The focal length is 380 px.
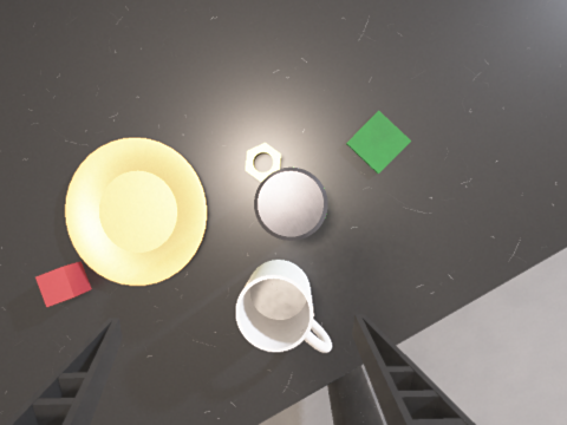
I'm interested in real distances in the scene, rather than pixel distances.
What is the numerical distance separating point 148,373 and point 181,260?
158 mm

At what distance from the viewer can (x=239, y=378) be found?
47.4cm

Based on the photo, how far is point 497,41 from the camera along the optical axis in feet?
1.47

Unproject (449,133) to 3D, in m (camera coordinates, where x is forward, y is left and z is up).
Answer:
(0.455, -0.186, 0.089)

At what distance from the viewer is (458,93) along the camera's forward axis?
453mm

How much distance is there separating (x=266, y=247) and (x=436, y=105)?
0.833ft

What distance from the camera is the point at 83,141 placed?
1.539ft

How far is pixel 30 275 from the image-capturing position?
1.569 ft

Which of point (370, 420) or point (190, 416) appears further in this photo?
point (370, 420)

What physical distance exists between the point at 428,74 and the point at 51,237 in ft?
1.65

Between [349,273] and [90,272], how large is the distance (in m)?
0.33

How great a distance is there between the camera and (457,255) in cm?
45.9

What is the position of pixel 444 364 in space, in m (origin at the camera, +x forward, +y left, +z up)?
(0.932, -0.372, -0.353)

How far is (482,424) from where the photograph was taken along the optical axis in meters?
0.71

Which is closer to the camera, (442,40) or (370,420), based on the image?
(442,40)

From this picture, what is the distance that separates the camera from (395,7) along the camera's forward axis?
1.480 feet
